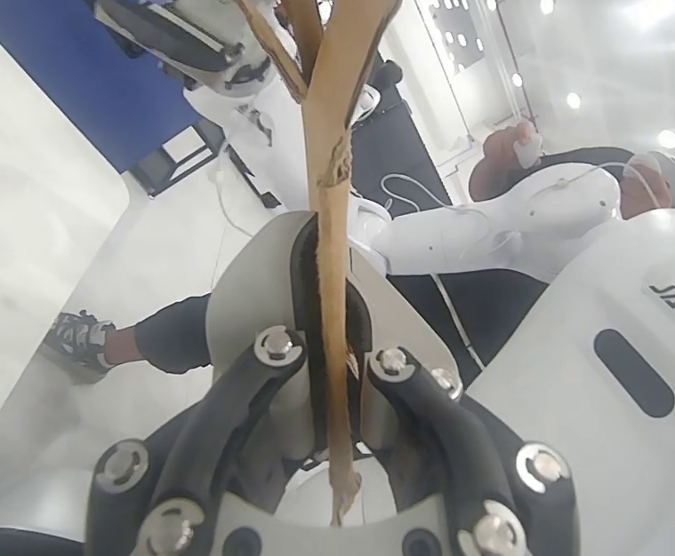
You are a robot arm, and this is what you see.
Find the depth of pixel [306, 379]. In mm, please. Reply in plain English.
Roughly 92 mm from the viewpoint.
Which one's nearer, pixel [213, 177] or pixel [530, 506]? Reply in plain English.
I'd say pixel [530, 506].
Find the distance between pixel [321, 372] and the camera. In mm, please. Reply in plain English.
Pixel [321, 372] sits about 109 mm away.
